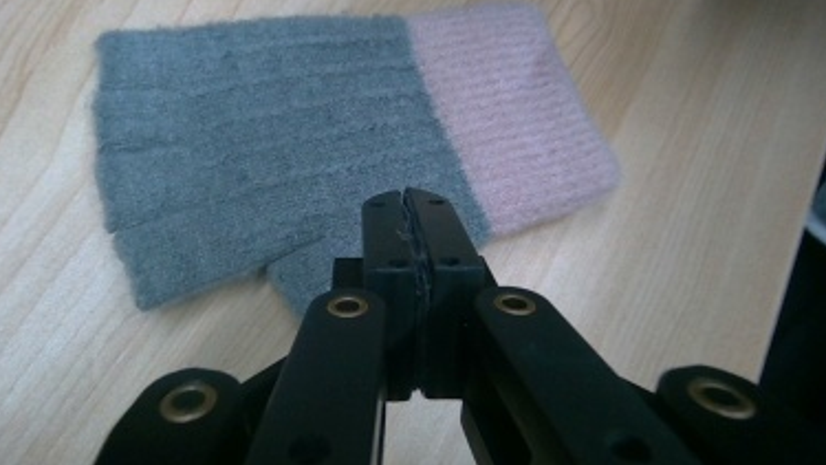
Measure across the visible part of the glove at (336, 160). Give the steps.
Real span ≈ 15.6 cm
Endpoints: (97, 181), (600, 138)
Span in pixels = sqrt((600 - 97)^2 + (181 - 138)^2) = 505 px
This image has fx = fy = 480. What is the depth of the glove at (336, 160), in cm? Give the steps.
Depth = focal length * real span / span in pixels = 480 * 15.6 / 505 = 14.8 cm
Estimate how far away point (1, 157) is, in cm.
14.3
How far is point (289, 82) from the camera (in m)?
0.15
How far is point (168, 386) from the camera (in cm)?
6.2
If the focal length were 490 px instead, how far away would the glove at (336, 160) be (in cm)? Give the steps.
Depth = focal length * real span / span in pixels = 490 * 15.6 / 505 = 15.1 cm
